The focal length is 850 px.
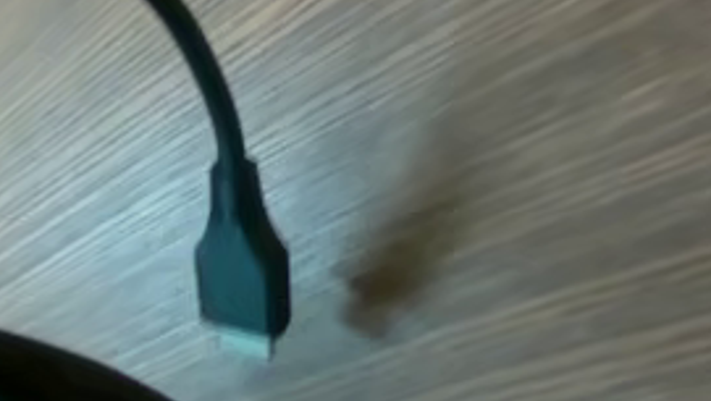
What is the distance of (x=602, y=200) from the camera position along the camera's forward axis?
180mm

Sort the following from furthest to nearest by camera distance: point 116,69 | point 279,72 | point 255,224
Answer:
point 116,69 → point 279,72 → point 255,224

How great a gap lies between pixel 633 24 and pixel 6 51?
0.678 feet

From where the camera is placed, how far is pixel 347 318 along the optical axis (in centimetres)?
21.4

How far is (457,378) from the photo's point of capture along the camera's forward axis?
0.199 m

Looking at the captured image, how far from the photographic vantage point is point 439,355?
0.660ft

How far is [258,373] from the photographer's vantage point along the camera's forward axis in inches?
9.04

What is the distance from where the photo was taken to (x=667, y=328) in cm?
17.5

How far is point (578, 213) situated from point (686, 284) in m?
0.025

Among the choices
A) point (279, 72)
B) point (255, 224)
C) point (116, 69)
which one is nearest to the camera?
point (255, 224)

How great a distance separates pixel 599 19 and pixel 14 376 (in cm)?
14.6

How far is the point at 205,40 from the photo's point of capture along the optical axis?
0.228 meters

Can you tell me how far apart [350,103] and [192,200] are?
0.192ft

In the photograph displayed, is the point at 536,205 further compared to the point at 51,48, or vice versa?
the point at 51,48

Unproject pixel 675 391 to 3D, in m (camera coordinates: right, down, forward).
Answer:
(0.063, 0.038, 0.175)

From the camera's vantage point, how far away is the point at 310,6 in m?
0.216

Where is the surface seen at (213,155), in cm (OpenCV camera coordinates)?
(-4.0, -1.3, 23.5)

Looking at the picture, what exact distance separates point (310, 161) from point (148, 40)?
6.9cm

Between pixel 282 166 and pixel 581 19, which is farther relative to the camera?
pixel 282 166

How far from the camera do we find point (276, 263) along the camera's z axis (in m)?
0.201

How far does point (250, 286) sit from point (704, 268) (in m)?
0.097

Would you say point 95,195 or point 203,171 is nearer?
point 203,171

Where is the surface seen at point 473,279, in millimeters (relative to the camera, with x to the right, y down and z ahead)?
(26, 18, 196)
